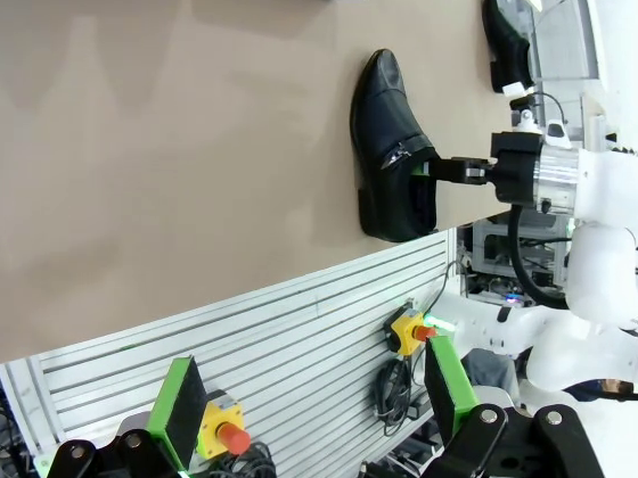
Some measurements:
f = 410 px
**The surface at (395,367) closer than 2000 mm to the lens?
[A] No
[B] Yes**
B

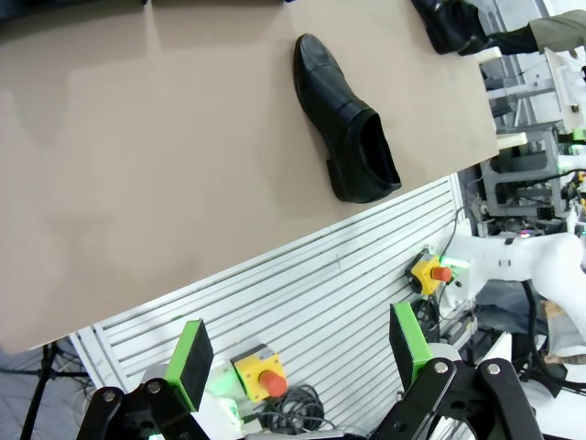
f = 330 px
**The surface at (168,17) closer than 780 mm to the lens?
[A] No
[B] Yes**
B

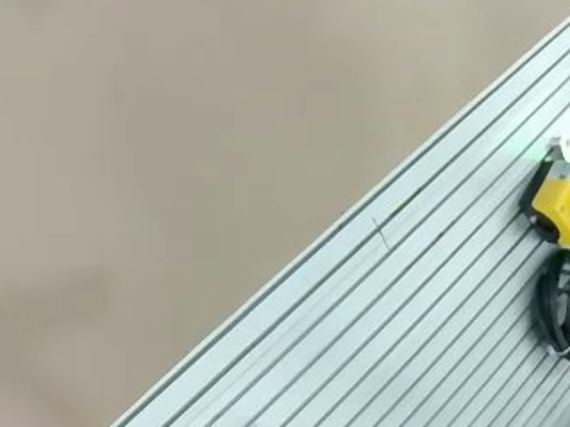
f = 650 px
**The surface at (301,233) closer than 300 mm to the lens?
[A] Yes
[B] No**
B

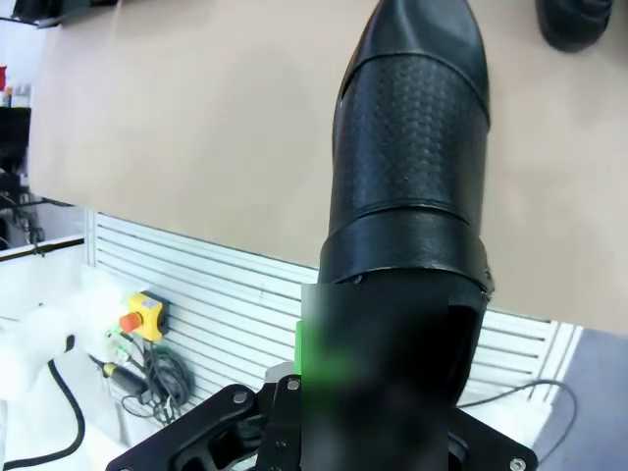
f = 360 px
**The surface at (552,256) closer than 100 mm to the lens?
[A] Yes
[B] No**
B

